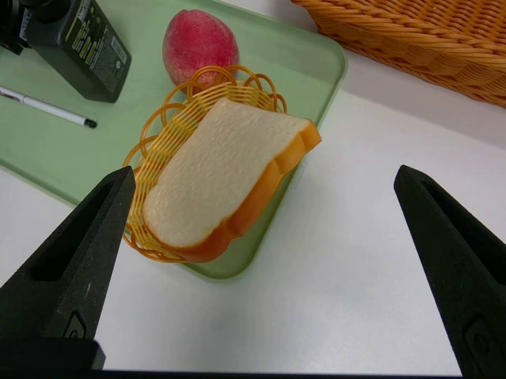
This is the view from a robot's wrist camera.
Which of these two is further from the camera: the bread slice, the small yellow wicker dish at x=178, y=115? small yellow wicker dish
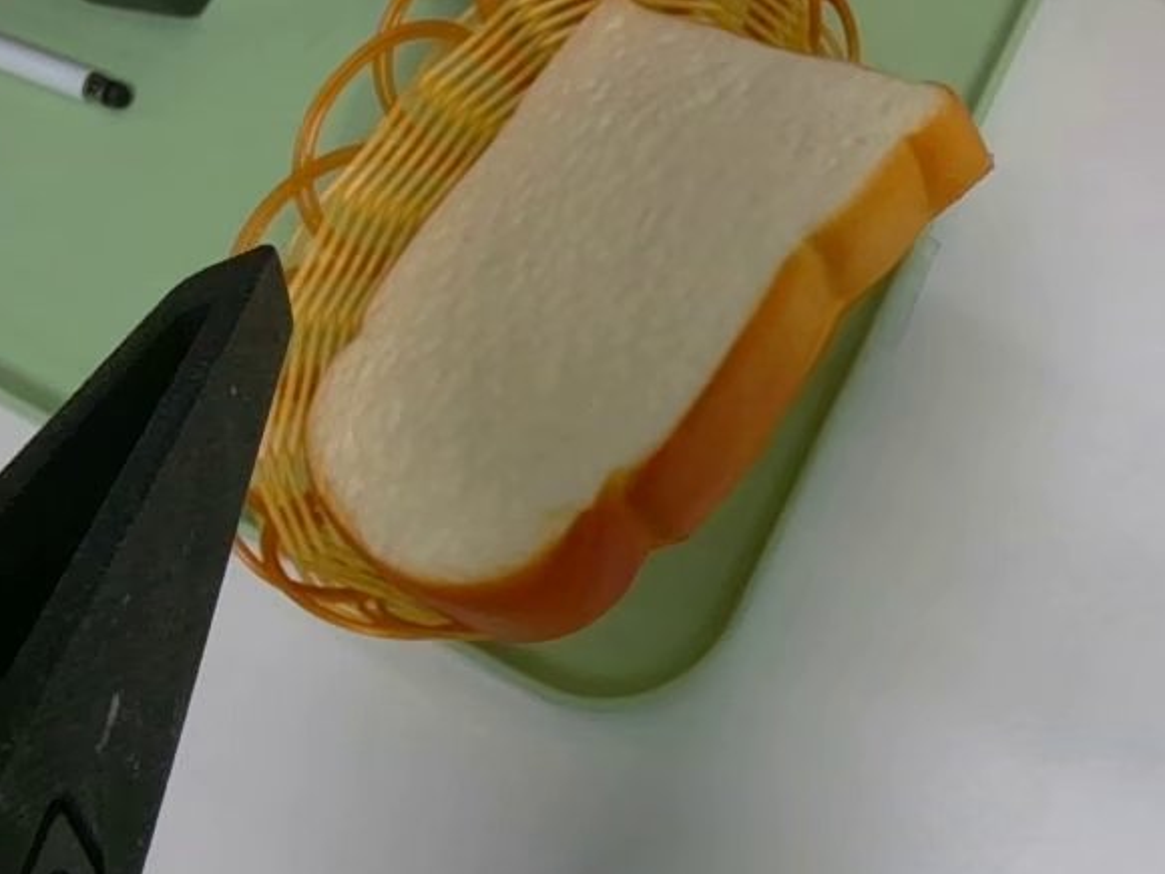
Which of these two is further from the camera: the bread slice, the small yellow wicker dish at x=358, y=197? small yellow wicker dish
